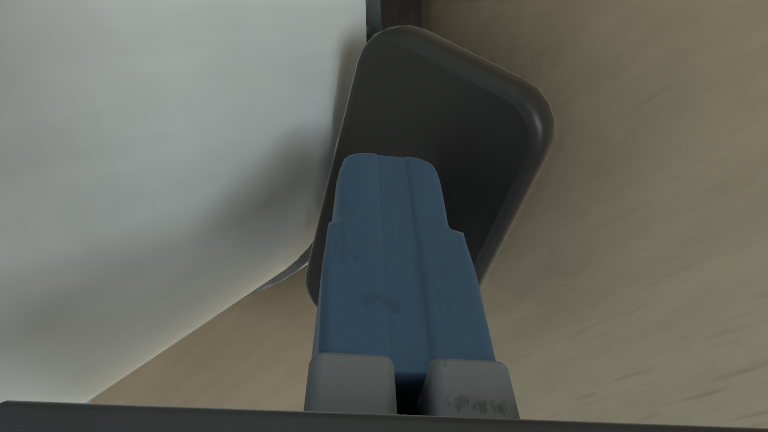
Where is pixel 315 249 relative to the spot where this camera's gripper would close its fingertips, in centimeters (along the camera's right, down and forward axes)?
(-1.9, 0.9, 4.0)

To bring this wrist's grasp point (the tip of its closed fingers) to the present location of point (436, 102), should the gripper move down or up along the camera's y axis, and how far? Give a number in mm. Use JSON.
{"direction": "up", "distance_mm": 27}

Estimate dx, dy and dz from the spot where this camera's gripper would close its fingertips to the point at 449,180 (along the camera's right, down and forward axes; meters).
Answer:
(0.017, -0.010, 0.003)

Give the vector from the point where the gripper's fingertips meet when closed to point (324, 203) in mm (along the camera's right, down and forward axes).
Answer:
(-15, -5, 30)

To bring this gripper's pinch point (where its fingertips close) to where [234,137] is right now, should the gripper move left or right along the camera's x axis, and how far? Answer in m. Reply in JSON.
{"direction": "left", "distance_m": 0.031}

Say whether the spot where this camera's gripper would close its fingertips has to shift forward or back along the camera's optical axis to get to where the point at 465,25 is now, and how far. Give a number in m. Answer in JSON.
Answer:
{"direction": "forward", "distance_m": 0.033}

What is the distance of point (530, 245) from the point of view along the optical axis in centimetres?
18.0

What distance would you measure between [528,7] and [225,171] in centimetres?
9.0

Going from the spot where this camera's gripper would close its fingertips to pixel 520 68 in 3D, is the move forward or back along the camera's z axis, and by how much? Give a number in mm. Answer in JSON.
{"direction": "forward", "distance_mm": 29}

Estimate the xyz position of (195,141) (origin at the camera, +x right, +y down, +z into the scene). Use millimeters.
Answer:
(-38, -15, 115)

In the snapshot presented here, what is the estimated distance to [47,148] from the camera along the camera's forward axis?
0.296 feet

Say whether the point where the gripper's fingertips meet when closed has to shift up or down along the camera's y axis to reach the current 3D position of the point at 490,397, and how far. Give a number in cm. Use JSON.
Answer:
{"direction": "down", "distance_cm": 2.3}

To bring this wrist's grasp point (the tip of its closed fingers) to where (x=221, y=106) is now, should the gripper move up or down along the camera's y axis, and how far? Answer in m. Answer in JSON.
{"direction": "up", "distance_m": 0.024}

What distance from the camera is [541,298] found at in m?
0.186

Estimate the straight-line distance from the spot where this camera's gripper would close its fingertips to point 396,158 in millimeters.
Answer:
19

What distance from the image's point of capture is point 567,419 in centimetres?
19.9

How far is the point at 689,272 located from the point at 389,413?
117mm

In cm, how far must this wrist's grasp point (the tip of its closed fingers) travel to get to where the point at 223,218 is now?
3.6

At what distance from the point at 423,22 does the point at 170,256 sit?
100 mm

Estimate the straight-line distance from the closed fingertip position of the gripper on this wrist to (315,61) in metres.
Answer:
0.042
